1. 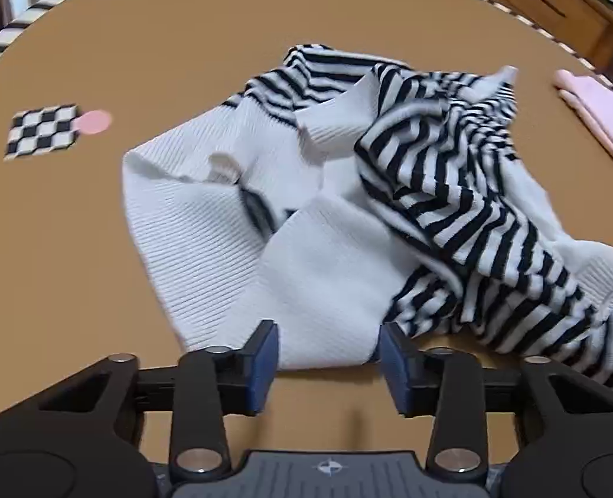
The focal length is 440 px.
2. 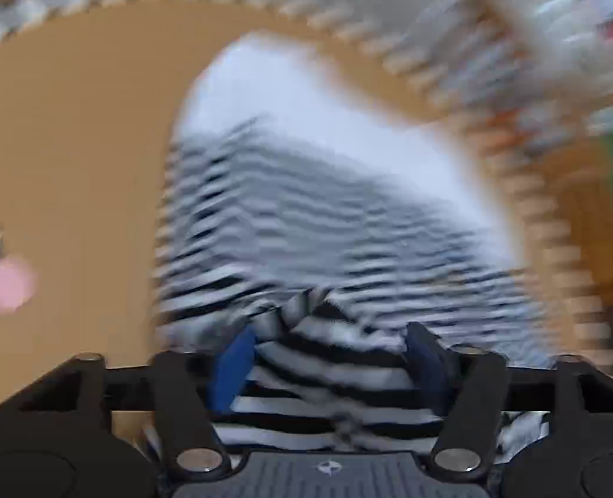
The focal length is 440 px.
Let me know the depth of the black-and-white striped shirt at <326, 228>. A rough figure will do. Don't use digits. three hundred thirty-three millimetres
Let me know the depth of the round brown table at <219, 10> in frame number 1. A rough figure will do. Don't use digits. three hundred seventy-two millimetres
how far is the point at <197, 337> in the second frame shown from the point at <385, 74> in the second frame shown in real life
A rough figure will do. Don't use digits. three hundred ninety-seven millimetres
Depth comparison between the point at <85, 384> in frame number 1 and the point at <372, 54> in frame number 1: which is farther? the point at <372, 54> in frame number 1
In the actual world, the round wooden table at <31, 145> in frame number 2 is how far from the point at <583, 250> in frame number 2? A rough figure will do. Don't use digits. one thousand ninety-eight millimetres
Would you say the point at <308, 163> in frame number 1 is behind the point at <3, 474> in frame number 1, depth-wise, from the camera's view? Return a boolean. true
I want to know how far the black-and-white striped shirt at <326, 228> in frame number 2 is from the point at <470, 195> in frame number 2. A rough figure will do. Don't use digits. two hundred thirty-six millimetres
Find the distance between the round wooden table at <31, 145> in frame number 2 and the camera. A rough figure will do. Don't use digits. two hundred twenty-nine millimetres
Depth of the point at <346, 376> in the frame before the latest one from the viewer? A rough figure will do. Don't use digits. one hundred ninety-four millimetres
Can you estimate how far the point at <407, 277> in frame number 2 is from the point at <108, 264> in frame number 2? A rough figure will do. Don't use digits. two hundred thirty-six millimetres
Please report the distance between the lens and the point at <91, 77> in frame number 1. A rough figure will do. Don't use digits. two hundred seventy-nine millimetres
